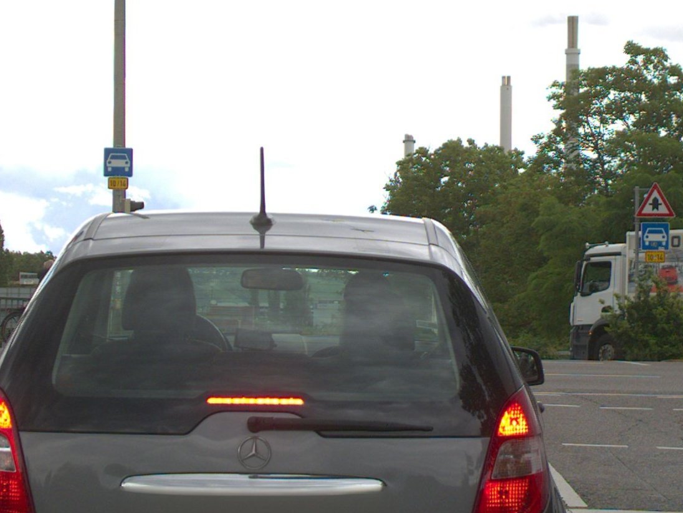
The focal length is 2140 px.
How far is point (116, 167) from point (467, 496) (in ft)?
127

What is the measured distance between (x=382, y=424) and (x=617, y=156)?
232 feet

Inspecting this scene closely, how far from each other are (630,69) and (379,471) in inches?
2737

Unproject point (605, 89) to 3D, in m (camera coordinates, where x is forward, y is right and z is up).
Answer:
(73.87, 9.14, 5.72)

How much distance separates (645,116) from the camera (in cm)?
7463

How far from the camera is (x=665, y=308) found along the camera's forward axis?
147 feet

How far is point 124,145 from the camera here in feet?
144

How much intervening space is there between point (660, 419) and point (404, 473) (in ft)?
45.3

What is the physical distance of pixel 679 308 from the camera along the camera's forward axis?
44805mm

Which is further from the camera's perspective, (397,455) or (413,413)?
(413,413)

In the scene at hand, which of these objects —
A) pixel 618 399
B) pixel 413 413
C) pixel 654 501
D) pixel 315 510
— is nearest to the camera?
pixel 315 510

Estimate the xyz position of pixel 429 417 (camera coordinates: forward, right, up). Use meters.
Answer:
(5.53, 0.23, -0.41)

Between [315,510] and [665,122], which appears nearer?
[315,510]

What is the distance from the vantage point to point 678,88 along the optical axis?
2959 inches

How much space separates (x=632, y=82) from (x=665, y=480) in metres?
60.9

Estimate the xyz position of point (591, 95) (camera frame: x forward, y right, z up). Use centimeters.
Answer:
(7373, 863, 550)

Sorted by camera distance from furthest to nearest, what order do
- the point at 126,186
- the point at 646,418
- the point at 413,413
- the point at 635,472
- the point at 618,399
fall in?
the point at 126,186
the point at 618,399
the point at 646,418
the point at 635,472
the point at 413,413

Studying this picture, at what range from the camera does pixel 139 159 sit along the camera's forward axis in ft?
144

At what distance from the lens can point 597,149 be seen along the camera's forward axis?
75.7 meters

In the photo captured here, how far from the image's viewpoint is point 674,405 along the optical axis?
20456mm

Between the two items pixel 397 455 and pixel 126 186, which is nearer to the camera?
pixel 397 455

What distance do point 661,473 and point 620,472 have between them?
1.01 feet

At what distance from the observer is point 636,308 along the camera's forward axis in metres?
49.8
